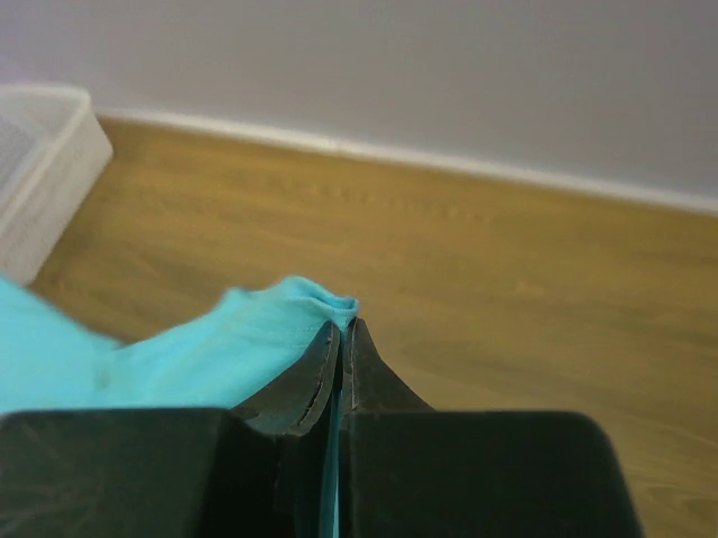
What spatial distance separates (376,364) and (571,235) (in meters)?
0.48

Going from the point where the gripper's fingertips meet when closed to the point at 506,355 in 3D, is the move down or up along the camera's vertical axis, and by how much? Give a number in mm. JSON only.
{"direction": "down", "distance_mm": 71}

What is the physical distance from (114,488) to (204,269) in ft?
2.07

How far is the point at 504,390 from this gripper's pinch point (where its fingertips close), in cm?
36.2

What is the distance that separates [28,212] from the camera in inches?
25.25

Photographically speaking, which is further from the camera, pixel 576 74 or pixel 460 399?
pixel 460 399

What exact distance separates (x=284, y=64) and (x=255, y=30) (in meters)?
0.05

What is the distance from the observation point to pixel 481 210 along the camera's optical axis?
0.56 meters

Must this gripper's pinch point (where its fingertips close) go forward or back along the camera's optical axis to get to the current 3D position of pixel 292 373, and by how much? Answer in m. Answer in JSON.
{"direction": "back", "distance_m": 0.052}

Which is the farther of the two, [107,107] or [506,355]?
[107,107]

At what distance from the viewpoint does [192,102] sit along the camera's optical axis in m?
0.73

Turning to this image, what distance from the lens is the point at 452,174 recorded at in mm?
595

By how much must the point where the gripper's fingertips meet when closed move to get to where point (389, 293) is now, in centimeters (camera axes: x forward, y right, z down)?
(39.2, 4.0, 0.6)

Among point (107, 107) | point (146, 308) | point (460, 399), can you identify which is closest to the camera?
point (460, 399)

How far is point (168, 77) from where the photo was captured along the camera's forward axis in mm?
693

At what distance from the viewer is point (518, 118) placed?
481 mm

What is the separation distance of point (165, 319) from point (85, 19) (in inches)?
18.25

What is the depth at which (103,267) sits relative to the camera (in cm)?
67.6

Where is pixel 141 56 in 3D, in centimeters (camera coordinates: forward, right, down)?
(67.3, -33.6, -33.1)

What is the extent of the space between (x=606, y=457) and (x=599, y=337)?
1.607 feet

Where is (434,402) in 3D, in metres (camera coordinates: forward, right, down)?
(0.471, 0.078, 0.139)

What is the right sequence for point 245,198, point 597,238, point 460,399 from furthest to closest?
1. point 245,198
2. point 597,238
3. point 460,399

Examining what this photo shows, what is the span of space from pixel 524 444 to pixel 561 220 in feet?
1.81

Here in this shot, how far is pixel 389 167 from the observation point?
2.057ft

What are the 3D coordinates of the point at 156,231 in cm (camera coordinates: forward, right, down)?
(68.2, -31.6, -6.3)

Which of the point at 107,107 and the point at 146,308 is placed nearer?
the point at 146,308

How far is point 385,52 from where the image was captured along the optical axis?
18.78 inches
